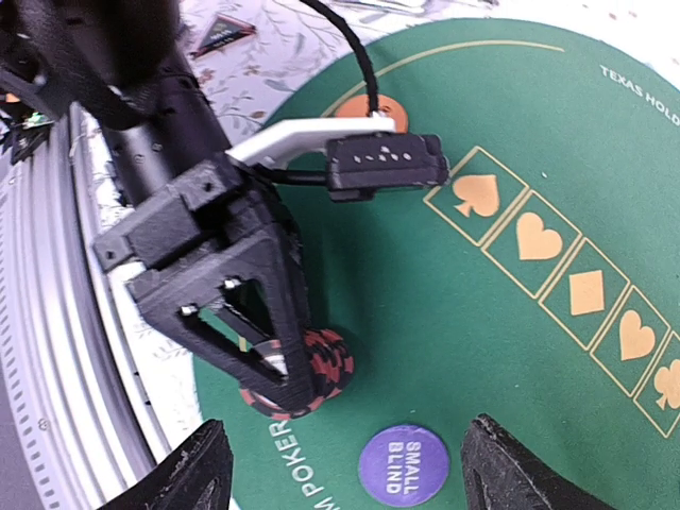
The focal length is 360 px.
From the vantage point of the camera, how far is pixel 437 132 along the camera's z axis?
22.4 centimetres

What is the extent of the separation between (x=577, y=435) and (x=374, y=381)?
0.402ft

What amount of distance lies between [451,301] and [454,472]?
9.5 centimetres

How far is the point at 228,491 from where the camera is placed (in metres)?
0.092

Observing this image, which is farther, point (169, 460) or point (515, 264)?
point (515, 264)

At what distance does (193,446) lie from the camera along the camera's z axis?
0.076 meters

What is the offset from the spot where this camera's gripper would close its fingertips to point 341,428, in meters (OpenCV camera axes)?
(-0.001, 0.041, 0.085)

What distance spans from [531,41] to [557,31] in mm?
38

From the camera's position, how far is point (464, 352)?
18.1cm

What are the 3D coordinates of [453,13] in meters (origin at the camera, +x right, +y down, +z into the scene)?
(0.098, -0.212, 0.262)

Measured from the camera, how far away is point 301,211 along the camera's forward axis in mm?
221

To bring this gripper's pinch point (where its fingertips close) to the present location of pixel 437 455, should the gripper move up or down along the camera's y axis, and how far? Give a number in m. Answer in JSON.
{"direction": "down", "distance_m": 0.052}

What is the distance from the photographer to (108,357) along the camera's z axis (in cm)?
22.7

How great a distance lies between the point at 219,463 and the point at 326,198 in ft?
0.540

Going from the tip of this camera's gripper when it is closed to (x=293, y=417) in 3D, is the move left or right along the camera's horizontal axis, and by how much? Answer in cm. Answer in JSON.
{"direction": "left", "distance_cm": 2.3}

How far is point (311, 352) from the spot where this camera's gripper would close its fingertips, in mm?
62

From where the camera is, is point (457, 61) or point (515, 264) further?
point (457, 61)

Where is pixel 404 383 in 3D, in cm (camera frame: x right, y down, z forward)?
(3.3, 6.8, 18.2)

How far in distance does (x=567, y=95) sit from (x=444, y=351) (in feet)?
0.693

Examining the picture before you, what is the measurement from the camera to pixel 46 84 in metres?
0.122

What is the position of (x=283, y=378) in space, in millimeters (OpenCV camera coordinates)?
(-25, 54, 148)

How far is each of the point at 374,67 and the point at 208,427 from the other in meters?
0.257

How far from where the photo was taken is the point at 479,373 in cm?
17.7

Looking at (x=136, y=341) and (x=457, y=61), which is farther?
(x=457, y=61)

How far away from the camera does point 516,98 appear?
225 mm

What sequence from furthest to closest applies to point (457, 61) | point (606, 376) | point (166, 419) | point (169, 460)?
point (457, 61)
point (166, 419)
point (606, 376)
point (169, 460)

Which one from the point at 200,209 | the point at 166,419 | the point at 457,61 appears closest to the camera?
the point at 200,209
